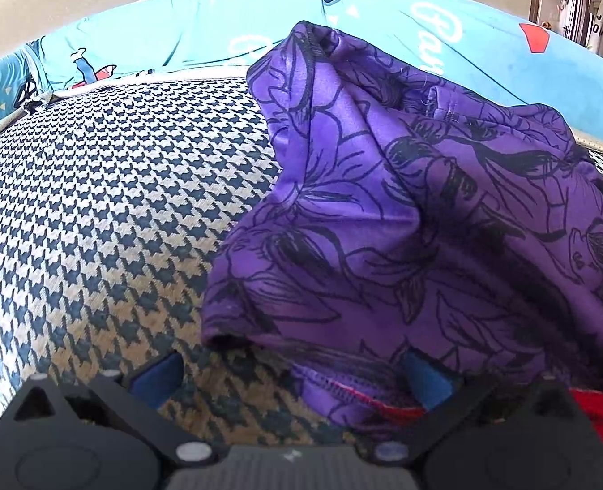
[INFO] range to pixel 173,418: 13.3 centimeters
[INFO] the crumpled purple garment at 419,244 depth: 18.8 centimeters
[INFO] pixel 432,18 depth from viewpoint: 39.2 centimeters
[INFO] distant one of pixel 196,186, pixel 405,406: pixel 196,186
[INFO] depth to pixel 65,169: 31.1 centimeters
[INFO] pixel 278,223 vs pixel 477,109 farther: pixel 477,109
